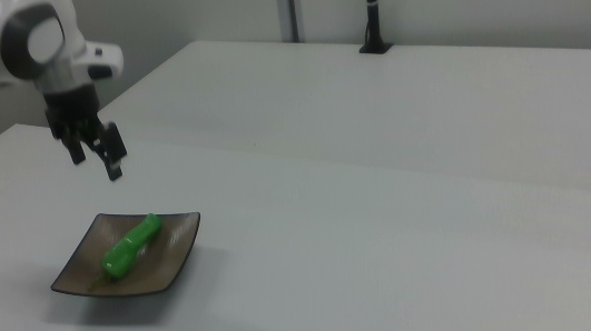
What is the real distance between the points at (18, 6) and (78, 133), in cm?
23.4
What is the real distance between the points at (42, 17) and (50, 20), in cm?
1.2
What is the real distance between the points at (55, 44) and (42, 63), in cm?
3.4
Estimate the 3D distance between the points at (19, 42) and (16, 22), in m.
0.02
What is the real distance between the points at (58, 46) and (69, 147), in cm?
24.9
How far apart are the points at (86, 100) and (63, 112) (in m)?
0.04
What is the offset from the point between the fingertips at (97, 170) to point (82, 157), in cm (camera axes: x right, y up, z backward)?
-2.9, 2.2, -2.5
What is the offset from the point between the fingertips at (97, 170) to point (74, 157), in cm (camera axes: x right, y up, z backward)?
-4.0, 2.2, -1.1
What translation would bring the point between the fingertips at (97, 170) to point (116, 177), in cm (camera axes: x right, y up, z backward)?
3.8, -1.1, 4.2
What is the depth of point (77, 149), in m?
1.09
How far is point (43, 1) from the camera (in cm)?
85.8
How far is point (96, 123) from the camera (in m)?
1.00
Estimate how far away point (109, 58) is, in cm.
94.2
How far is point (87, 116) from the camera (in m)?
0.98
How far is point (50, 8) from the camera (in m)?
0.86
